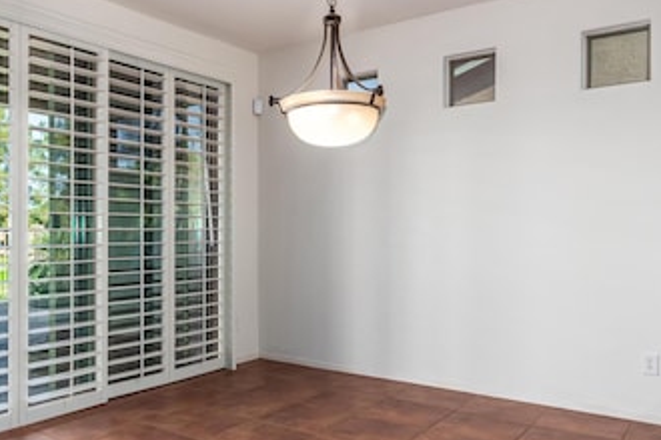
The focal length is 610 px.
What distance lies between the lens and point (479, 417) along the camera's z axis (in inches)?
150

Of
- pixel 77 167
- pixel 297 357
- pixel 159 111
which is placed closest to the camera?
pixel 77 167

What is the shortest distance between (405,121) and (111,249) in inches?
90.7

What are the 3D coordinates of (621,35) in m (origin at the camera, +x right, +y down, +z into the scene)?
(1.75, -1.13, 3.93)

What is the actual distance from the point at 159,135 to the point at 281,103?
6.15 feet

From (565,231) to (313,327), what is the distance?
6.79 ft

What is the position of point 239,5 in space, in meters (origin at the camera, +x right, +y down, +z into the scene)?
(-0.64, -1.47, 4.15)

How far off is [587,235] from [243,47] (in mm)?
3049

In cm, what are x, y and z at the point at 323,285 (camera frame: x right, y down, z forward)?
(-8, 53, 497)

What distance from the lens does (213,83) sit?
4896 mm

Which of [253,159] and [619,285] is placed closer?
[619,285]

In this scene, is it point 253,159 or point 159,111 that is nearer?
point 159,111

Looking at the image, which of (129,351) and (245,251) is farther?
(245,251)

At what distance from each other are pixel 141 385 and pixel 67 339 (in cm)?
77

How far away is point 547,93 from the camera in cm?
408

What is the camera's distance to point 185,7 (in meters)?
4.16

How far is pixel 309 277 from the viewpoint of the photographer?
16.5 ft

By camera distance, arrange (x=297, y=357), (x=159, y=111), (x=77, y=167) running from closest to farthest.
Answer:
(x=77, y=167) < (x=159, y=111) < (x=297, y=357)

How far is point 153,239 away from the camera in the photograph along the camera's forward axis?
4285mm

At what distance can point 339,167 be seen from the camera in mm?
4905

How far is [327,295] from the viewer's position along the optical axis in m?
4.95

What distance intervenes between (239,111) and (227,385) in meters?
2.26

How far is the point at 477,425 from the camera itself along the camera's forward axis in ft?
12.0
